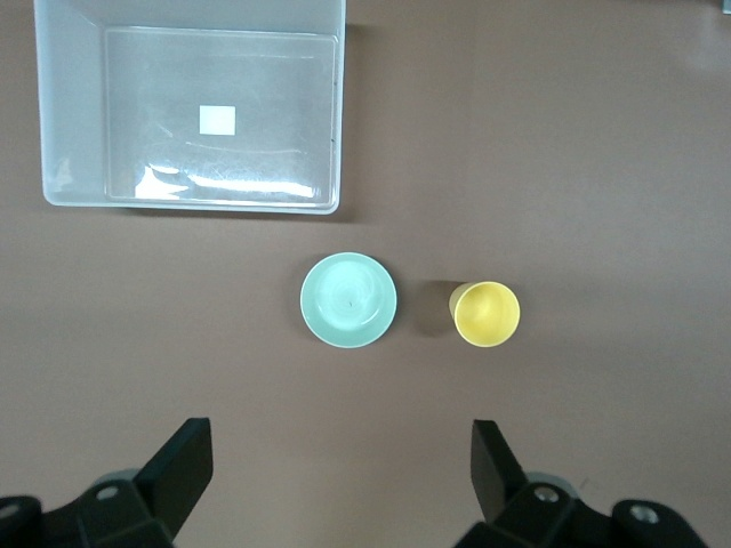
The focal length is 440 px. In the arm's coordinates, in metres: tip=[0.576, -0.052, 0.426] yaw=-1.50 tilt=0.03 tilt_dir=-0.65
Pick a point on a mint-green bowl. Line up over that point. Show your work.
Mint-green bowl: at (348, 291)
Going straight down, the gripper lands at: (355, 304)
Offset right in the image ~ -0.008 m
Offset up in the image ~ 0.018 m
Image right, in the arm's axes = (cos(yaw), sin(yaw)) = (cos(-1.50), sin(-1.50)) = (0.071, -0.997)
Image up, in the arm's axes = (-sin(yaw), cos(yaw)) = (0.997, 0.071)
Move = offset right * image right + offset up * image up = -0.008 * (0.071, -0.997) + 0.018 * (0.997, 0.071) = (0.017, 0.009) m
New position = tip + move = (0.576, -0.052) + (0.017, 0.009) = (0.593, -0.043) m
Distance to move = sqrt(0.017**2 + 0.009**2) = 0.019 m
Lined up to begin with (within 0.02 m)? 0.019 < 0.02, so yes
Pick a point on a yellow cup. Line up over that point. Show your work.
Yellow cup: at (483, 307)
Going straight down, the gripper lands at: (355, 304)
Offset right in the image ~ 0.169 m
Offset up in the image ~ -0.007 m
Image right, in the arm's axes = (cos(yaw), sin(yaw)) = (cos(-1.50), sin(-1.50)) = (0.071, -0.997)
Image up, in the arm's axes = (-sin(yaw), cos(yaw)) = (0.997, 0.071)
Move = offset right * image right + offset up * image up = 0.169 * (0.071, -0.997) + (-0.007) * (0.997, 0.071) = (0.005, -0.169) m
New position = tip + move = (0.576, -0.052) + (0.005, -0.169) = (0.581, -0.221) m
Distance to move = sqrt(0.005**2 + (-0.169)**2) = 0.169 m
Lined up to begin with (within 0.02 m)? 0.169 >= 0.02, so no
